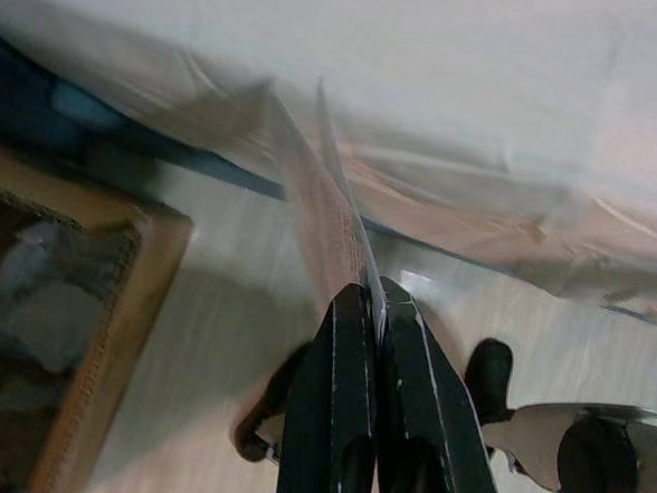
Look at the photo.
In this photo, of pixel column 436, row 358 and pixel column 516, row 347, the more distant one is pixel column 516, row 347.
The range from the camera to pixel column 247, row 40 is 8.9 inches.
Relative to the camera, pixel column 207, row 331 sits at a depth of 25.0 inches.
